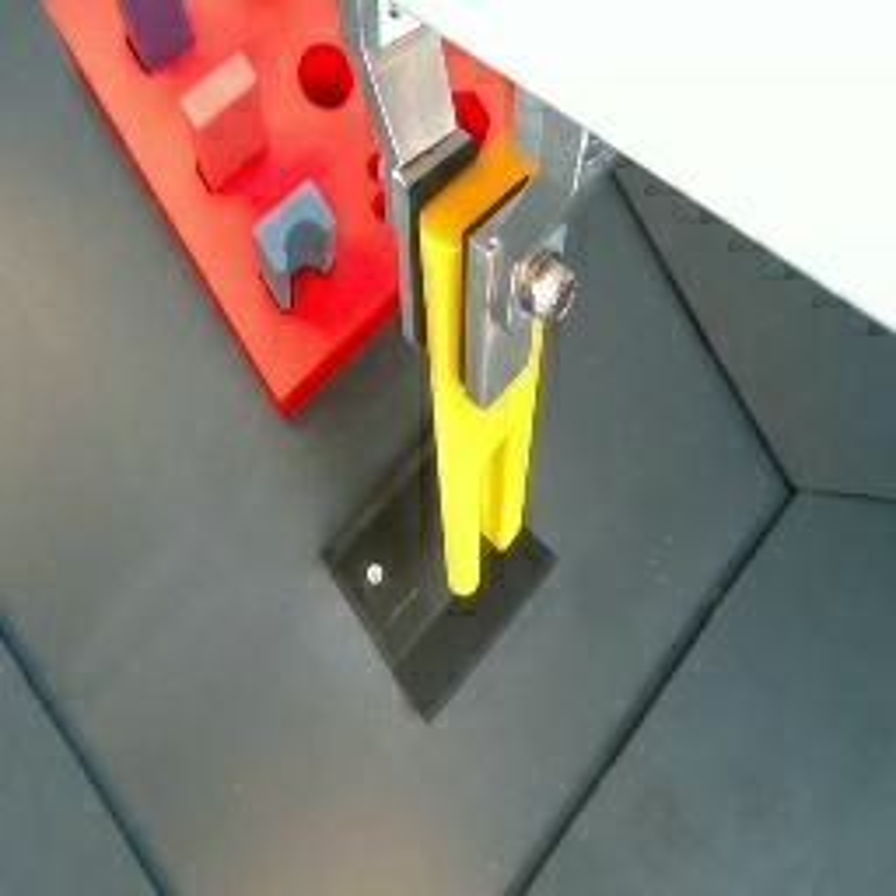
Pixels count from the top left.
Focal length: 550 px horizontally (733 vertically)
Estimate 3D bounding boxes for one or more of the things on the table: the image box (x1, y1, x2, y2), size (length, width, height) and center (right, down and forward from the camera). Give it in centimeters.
black plastic base: [326, 444, 553, 721]; [11.7, 10.5, 6.0]; [-0.5, 5.6, 36.3] cm

